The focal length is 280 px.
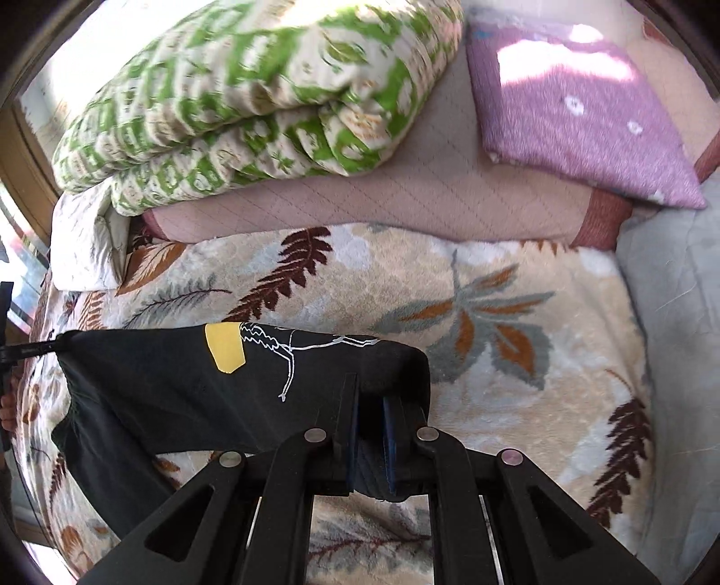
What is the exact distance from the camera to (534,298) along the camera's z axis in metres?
0.24

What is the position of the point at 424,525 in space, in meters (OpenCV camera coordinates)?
(0.041, 0.156, 0.152)

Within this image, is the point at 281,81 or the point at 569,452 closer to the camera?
the point at 281,81

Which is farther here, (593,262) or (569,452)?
(593,262)

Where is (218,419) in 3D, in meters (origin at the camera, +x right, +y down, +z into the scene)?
(-0.109, 0.081, 0.171)

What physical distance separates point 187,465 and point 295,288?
220 millimetres

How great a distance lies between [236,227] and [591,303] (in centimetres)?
44.7

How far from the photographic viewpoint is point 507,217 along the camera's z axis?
0.26 meters

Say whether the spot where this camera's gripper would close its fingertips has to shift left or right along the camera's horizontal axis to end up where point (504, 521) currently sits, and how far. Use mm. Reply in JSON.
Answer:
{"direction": "right", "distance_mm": 32}

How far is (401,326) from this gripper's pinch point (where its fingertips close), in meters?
0.12

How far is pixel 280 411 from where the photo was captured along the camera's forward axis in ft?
0.48

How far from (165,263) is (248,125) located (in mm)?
304

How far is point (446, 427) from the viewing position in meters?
0.19

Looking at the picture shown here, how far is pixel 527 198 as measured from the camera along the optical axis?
234 mm

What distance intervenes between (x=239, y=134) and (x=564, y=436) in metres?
0.37

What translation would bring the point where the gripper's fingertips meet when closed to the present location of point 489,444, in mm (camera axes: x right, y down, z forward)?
(91, 66, 47)

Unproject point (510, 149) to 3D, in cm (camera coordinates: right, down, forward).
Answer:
(12.2, -13.7, 18.5)

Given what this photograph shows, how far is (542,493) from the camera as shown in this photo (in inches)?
1.86

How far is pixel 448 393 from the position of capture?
0.20 meters

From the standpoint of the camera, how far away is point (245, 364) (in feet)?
0.54

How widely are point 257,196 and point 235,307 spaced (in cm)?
13.7

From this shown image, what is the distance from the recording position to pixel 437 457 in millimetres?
65

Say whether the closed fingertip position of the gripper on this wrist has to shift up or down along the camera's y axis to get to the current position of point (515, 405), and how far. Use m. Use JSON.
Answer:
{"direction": "down", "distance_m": 0.040}

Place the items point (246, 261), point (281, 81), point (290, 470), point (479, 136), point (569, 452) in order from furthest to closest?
point (246, 261)
point (479, 136)
point (569, 452)
point (281, 81)
point (290, 470)

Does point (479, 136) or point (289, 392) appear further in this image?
point (479, 136)

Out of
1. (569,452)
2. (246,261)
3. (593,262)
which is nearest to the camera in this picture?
(569,452)

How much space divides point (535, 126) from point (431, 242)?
0.16 meters
